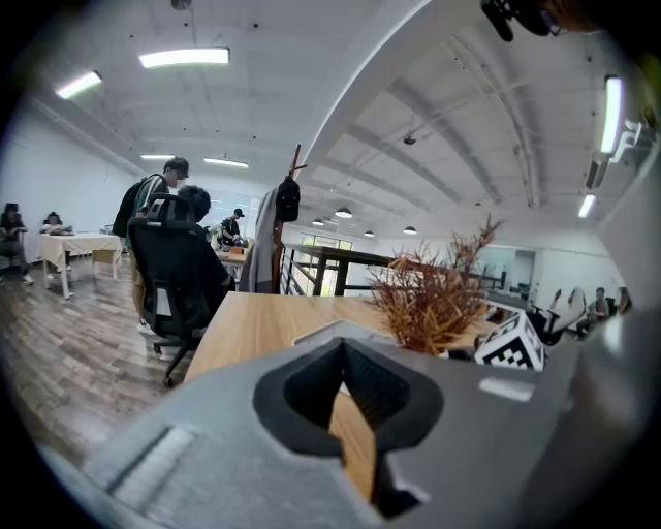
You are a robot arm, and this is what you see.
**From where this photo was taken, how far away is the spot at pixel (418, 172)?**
Estimated at 3.54 metres.

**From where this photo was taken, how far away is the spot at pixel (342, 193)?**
Estimated at 5.33 metres.

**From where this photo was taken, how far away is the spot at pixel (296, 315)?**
Estimated at 0.51 metres.

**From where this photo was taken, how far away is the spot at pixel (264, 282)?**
Estimated at 0.91 metres.

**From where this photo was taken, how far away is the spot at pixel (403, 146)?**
Estimated at 2.88 metres.

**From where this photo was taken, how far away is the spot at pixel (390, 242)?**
Estimated at 6.38 metres.

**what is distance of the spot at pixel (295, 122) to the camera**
Estimated at 2.56 metres.

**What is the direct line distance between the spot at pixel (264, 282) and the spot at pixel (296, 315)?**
About 0.50 metres.

